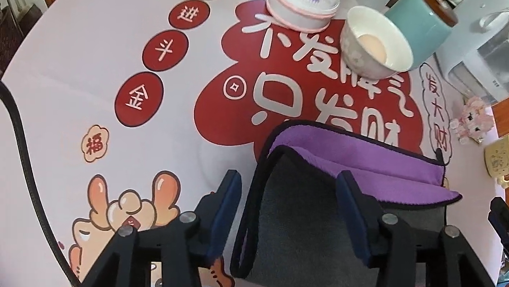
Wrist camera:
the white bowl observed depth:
27.9 cm
